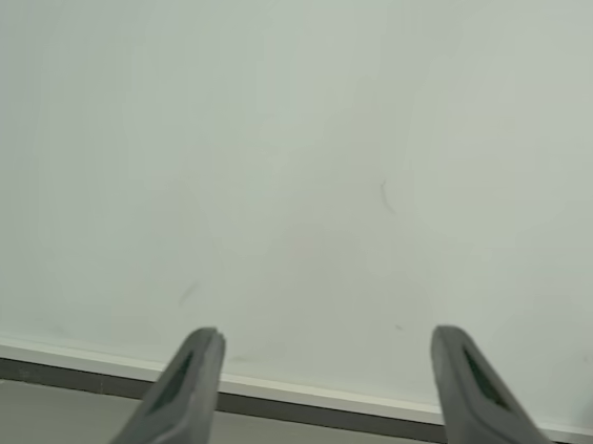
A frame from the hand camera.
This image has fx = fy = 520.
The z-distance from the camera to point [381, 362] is 27 in.
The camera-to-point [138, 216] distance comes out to 24 in.
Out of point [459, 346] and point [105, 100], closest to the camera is point [459, 346].
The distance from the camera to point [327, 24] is 21 in.
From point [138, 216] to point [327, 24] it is 12 in.
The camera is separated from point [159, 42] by 21 in.
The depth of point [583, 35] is 21 in.
